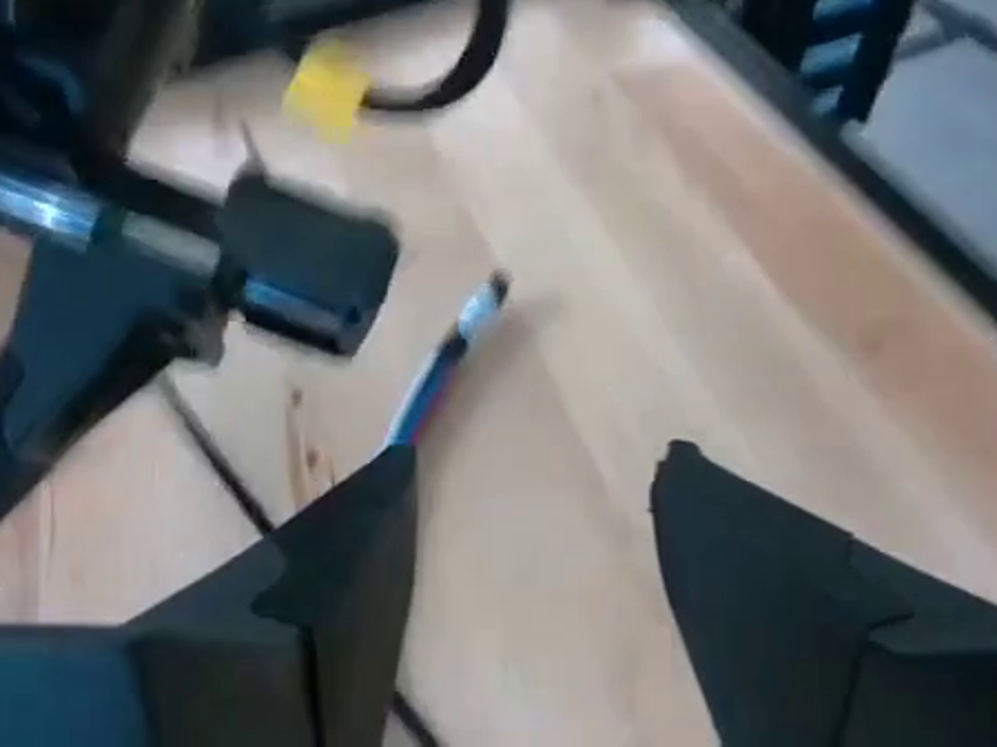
1. Report the distance the thin black strip @ (x=204, y=444) lies ahead of the fingertips along the gripper's heading. [m] Roughly is fine. Just the number.
0.12
2. In the photo, does the thin black strip @ (x=204, y=444) appear to the left of the hand?
yes
